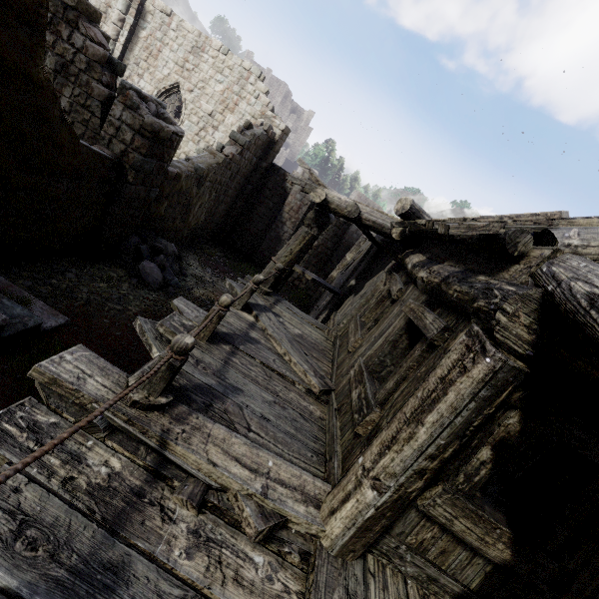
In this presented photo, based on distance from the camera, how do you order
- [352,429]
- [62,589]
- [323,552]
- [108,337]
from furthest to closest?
[108,337], [352,429], [323,552], [62,589]

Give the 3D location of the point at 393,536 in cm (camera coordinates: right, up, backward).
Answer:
(89, -224, -301)

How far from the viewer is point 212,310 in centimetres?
434

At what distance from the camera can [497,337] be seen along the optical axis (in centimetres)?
251

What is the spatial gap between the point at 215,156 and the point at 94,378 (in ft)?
43.0

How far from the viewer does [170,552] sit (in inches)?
89.7

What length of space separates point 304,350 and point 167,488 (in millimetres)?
3638

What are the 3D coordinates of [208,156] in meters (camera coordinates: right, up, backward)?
(-3.95, 6.19, -13.85)

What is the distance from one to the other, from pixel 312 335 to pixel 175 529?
188 inches

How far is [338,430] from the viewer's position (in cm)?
405

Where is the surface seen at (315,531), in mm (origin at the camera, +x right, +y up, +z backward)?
(142, -2020, -2778)

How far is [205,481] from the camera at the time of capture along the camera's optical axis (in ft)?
9.07

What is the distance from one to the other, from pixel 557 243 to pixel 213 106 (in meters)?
19.3

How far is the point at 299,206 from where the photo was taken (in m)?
19.2

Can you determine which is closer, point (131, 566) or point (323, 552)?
point (131, 566)

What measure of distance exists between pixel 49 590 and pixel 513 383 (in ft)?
10.6

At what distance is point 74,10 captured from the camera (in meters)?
8.46

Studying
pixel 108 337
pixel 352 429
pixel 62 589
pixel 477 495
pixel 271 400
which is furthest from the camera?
pixel 108 337

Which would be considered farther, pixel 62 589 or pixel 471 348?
pixel 471 348

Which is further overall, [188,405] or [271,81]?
[271,81]

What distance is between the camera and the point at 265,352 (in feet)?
16.7

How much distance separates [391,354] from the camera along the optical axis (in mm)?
4286

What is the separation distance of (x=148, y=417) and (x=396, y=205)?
20.6ft
